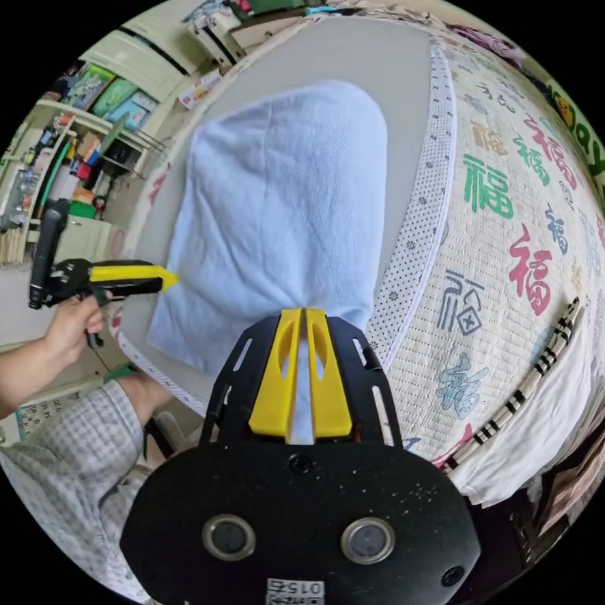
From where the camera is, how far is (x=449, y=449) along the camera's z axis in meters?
0.222

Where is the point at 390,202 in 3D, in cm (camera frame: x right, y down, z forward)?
(12.4, -14.5, 24.0)

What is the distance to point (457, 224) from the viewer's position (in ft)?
0.727

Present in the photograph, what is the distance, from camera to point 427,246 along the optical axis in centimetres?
22.9

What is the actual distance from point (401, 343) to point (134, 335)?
21.69 inches

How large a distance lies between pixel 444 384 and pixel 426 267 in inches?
7.12

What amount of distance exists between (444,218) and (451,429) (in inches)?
13.57

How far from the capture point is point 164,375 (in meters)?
0.341

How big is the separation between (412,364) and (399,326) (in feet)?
0.203

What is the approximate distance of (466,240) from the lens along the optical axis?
0.722 feet

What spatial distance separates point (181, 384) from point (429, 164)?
0.608 meters

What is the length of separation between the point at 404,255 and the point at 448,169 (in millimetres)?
190

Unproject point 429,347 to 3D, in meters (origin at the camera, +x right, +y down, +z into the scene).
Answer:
(0.179, 0.060, 0.232)

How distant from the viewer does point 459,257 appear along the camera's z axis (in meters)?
0.222

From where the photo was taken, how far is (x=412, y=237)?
233mm

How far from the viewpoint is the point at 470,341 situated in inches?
8.62

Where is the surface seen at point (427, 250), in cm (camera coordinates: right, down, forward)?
(17.2, -7.4, 22.9)

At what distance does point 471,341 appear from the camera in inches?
8.61
